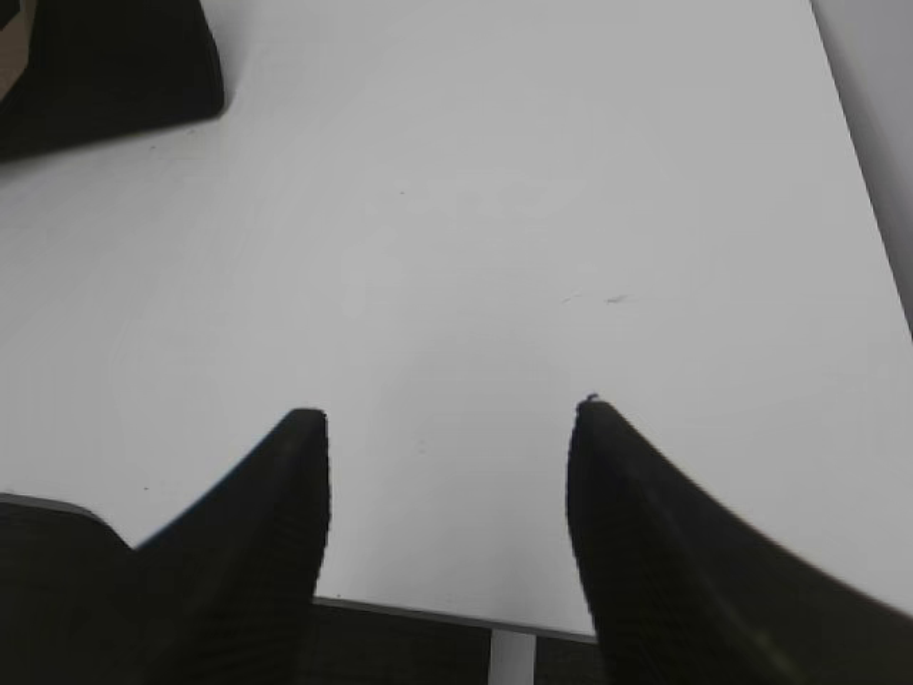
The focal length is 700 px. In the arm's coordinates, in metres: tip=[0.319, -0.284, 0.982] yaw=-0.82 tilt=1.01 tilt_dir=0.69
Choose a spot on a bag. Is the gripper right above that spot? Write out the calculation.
Bag: at (114, 72)
Spot straight below the gripper: (395, 652)
Error right in the image ~ -0.165 m
Error up in the image ~ 0.281 m
Image right, in the arm's axes = (cos(yaw), sin(yaw)) = (cos(-0.82), sin(-0.82)) = (0.682, -0.731)
Image up, in the arm's axes = (-sin(yaw), cos(yaw)) = (0.731, 0.682)
Move = error right * image right + error up * image up = -0.165 * (0.682, -0.731) + 0.281 * (0.731, 0.682) = (0.093, 0.312) m
Goal = tip + move = (0.319, -0.284) + (0.093, 0.312) = (0.412, 0.028) m
Length of the move = sqrt(0.093**2 + 0.312**2) = 0.326 m
Lined up (within 0.02 m)? 0.326 >= 0.02, so no
